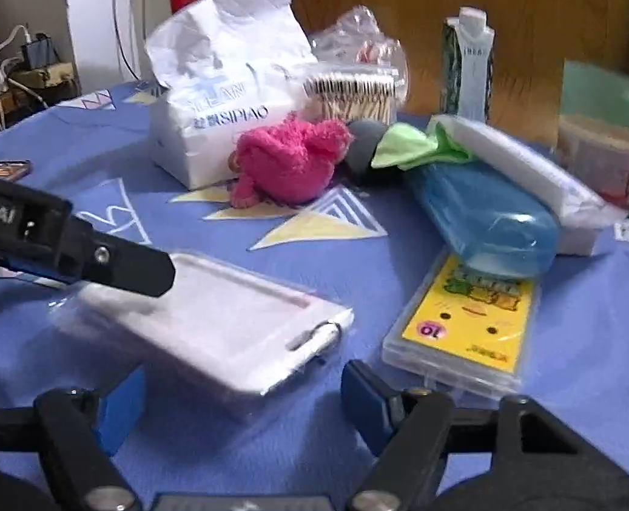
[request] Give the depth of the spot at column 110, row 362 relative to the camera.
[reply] around 162 millimetres
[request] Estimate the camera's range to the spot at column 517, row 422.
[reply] around 82 millimetres
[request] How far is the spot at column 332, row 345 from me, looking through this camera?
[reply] around 156 millimetres
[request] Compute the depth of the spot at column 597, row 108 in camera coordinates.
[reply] around 349 millimetres
